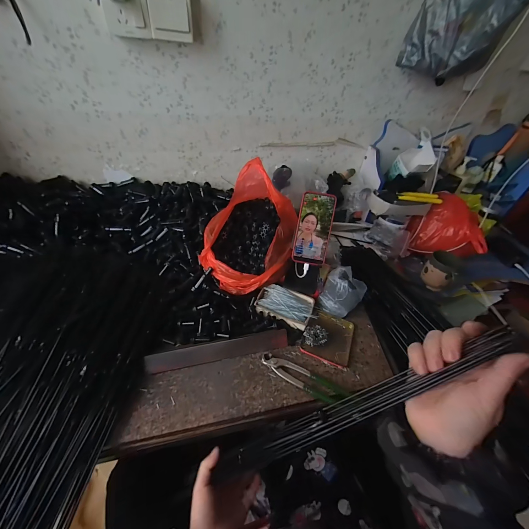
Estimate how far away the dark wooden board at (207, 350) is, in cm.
50.2
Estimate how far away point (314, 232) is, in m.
0.565
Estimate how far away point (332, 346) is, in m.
0.541
